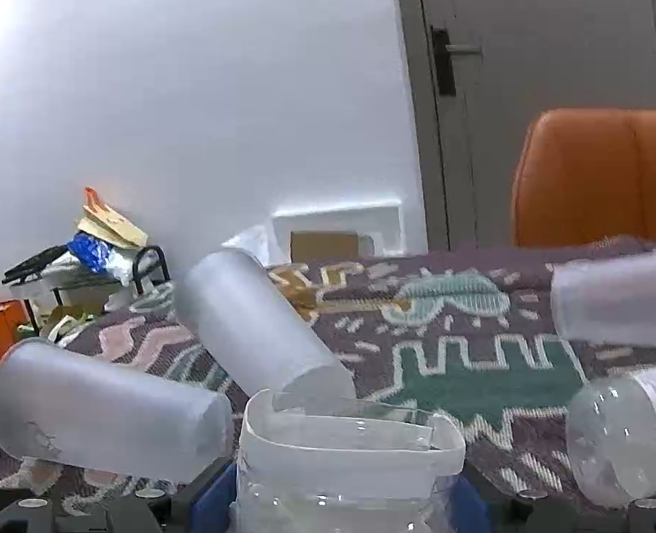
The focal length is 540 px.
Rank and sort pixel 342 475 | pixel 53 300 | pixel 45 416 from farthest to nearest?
1. pixel 53 300
2. pixel 45 416
3. pixel 342 475

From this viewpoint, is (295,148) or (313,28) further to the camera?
(295,148)

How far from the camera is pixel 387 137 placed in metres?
1.724

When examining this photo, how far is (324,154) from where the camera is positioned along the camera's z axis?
1.784 metres

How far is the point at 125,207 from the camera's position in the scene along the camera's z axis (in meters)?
1.989

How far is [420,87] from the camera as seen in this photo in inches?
64.78

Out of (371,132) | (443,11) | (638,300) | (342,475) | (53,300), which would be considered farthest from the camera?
(53,300)

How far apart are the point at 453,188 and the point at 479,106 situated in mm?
285

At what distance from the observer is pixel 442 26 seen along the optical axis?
5.137ft

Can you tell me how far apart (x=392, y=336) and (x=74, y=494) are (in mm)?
265

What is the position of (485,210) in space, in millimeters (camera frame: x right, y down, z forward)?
(512, -192, 1719)

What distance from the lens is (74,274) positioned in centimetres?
189.8

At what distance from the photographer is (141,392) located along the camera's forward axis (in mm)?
289

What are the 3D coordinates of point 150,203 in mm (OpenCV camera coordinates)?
(-669, -249, 1965)

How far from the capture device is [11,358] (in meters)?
0.299

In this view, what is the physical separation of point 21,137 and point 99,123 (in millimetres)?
418

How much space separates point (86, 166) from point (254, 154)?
705 millimetres

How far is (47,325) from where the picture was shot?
1.990 meters

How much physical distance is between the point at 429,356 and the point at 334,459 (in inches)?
11.15

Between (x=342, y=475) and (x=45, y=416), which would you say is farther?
(x=45, y=416)

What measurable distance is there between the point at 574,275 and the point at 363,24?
148.1cm

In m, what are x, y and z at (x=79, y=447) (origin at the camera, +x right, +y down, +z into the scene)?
(-0.151, 0.104, 0.286)

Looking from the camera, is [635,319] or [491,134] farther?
[491,134]
